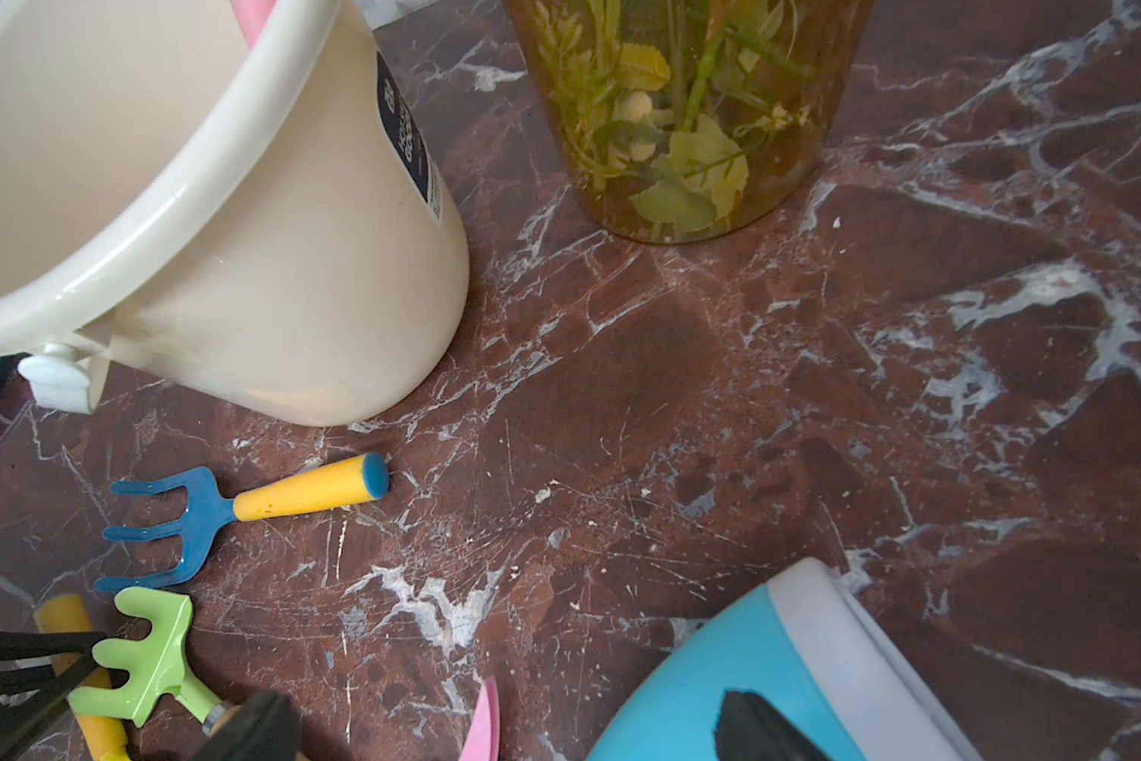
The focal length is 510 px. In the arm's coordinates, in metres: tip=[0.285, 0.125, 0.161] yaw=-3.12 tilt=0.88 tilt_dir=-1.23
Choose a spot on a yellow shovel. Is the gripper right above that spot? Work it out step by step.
Yellow shovel: pixel (60, 614)
Where the gripper would land: (628, 660)
Offset right in the picture: about -0.372 m
Offset up in the picture: about 0.018 m
Picture right, in the arm's axes = (cos(yaw), sin(yaw)) = (cos(-3.12), sin(-3.12)) = (-1.000, -0.022)
Picture up, in the arm's axes = (-sin(yaw), cos(yaw)) = (0.022, -1.000)
Move = offset right * picture right + offset up * picture up = -0.372 * (-1.000, -0.022) + 0.018 * (0.022, -1.000) = (0.372, -0.010) m
Goal = tip + move = (0.285, 0.125) + (0.372, -0.010) = (0.657, 0.115) m
Length of the move = sqrt(0.372^2 + (-0.010)^2) = 0.372 m
Lined up (within 0.02 m)? 0.372 >= 0.02, so no
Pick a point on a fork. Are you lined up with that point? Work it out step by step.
Fork: pixel (351, 482)
Where the gripper would land: (628, 660)
Offset right in the picture: about -0.141 m
Offset up in the picture: about 0.083 m
Picture right, in the arm's axes = (cos(yaw), sin(yaw)) = (cos(-3.12), sin(-3.12)) = (-1.000, -0.022)
Picture up, in the arm's axes = (-sin(yaw), cos(yaw)) = (0.022, -1.000)
Move = offset right * picture right + offset up * picture up = -0.141 * (-1.000, -0.022) + 0.083 * (0.022, -1.000) = (0.143, -0.080) m
Goal = tip + move = (0.285, 0.125) + (0.143, -0.080) = (0.428, 0.045) m
Length of the move = sqrt(0.143^2 + (-0.080)^2) = 0.164 m
Lined up (within 0.02 m)? 0.164 >= 0.02, so no
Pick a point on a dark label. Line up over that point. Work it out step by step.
Dark label: pixel (396, 118)
Where the gripper would land: (628, 660)
Offset right in the picture: about -0.062 m
Offset up in the picture: about 0.199 m
Picture right, in the arm's axes = (cos(yaw), sin(yaw)) = (cos(-3.12), sin(-3.12)) = (-1.000, -0.022)
Picture up, in the arm's axes = (-sin(yaw), cos(yaw)) = (0.022, -1.000)
Move = offset right * picture right + offset up * picture up = -0.062 * (-1.000, -0.022) + 0.199 * (0.022, -1.000) = (0.066, -0.198) m
Goal = tip + move = (0.285, 0.125) + (0.066, -0.198) = (0.351, -0.073) m
Length of the move = sqrt(0.066^2 + (-0.198)^2) = 0.209 m
Already lined up (within 0.02 m)? 0.209 >= 0.02, so no
